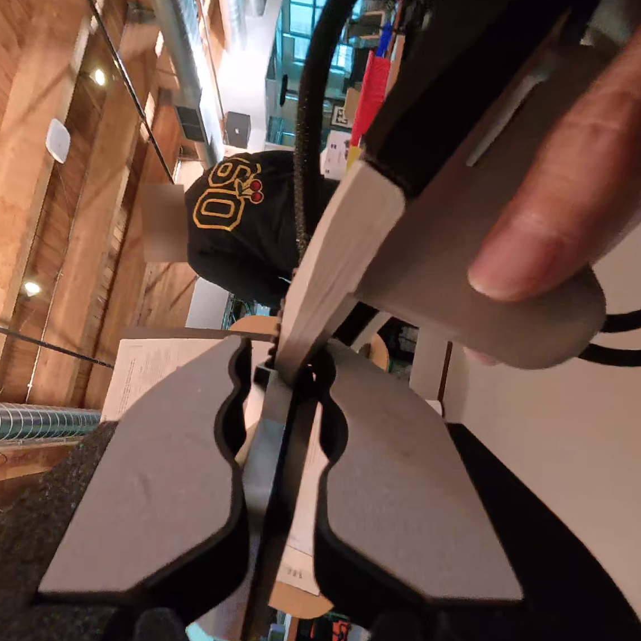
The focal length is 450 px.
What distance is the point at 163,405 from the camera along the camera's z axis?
0.307 ft

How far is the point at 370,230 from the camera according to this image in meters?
0.099

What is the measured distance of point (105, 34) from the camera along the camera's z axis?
359.8cm

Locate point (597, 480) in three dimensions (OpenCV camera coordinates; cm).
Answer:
(15.6, 9.3, 26.2)

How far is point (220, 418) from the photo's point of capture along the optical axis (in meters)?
0.091

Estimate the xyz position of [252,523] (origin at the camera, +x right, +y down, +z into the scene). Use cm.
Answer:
(-1.8, 5.1, 10.6)

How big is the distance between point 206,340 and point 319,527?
58.3 centimetres

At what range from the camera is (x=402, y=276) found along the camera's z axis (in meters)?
0.103

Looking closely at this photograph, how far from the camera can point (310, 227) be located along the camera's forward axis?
0.434 feet

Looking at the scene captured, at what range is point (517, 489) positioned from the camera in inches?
3.09

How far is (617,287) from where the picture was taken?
0.299 m

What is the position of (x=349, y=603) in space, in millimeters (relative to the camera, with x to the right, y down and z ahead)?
(4, 47, 69)

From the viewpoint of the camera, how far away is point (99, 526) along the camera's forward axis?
65 mm
